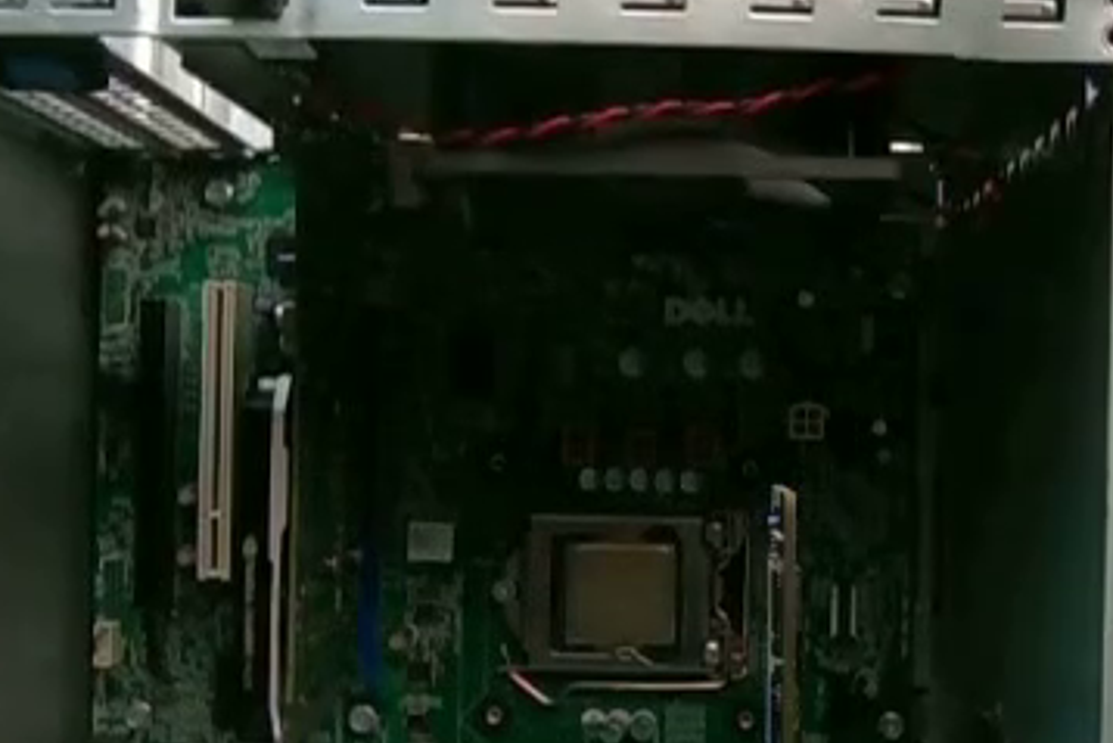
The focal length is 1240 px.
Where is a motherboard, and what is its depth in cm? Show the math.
Location: (446, 461)
Edges: (98, 563), (915, 597)
Size in pixels = sqrt((915 - 98)**2 + (597 - 563)**2) = 818 px
Real size ~ 24.2 cm
Depth = focal length * real size / size in pixels = 1240 * 24.2 / 818 = 36.7 cm
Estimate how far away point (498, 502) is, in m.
0.37
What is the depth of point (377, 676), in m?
0.36
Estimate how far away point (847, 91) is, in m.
0.23
